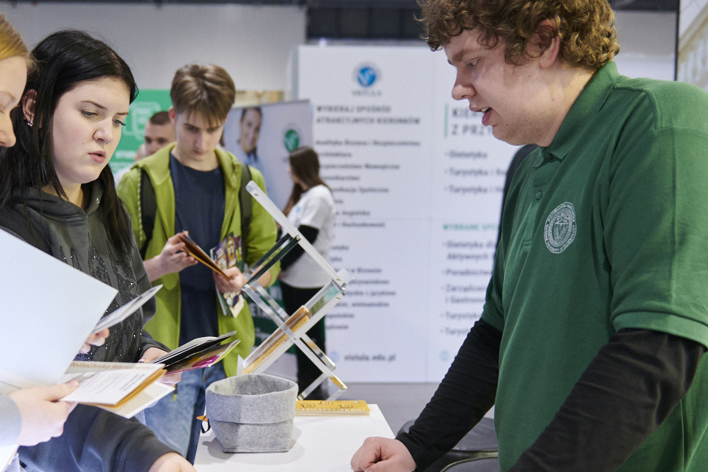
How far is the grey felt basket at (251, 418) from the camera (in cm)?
135.4
